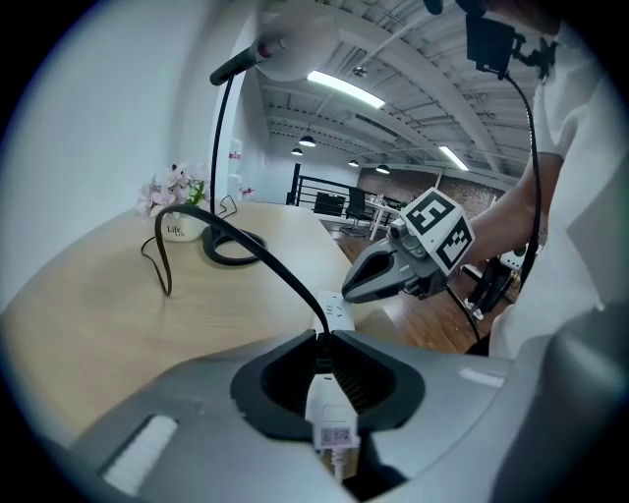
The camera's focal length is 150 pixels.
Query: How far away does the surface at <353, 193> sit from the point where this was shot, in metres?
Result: 2.896 m
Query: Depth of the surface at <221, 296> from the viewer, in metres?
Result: 0.216 m
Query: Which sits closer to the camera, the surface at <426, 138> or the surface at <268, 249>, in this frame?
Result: the surface at <268, 249>
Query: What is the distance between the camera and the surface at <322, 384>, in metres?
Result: 0.116 m
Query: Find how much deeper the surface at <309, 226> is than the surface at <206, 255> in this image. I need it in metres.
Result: 0.310 m
